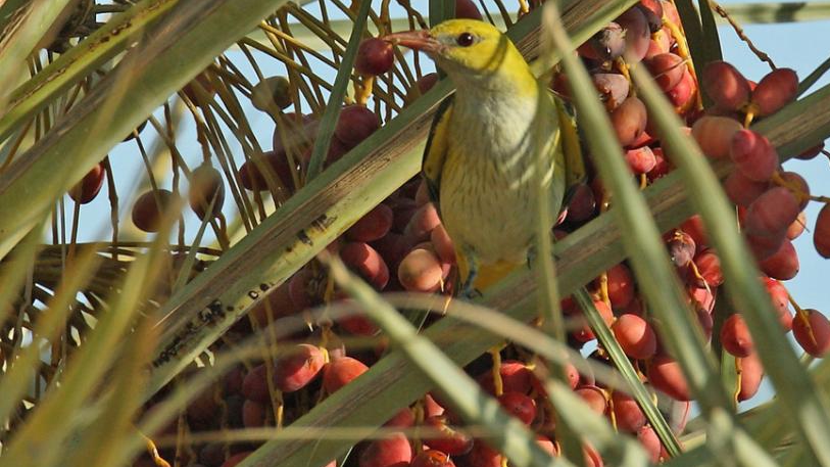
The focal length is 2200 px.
width of the yellow bird at (x=492, y=148): 7 centimetres
the yellow bird at (x=492, y=148) distance from lens: 100 centimetres
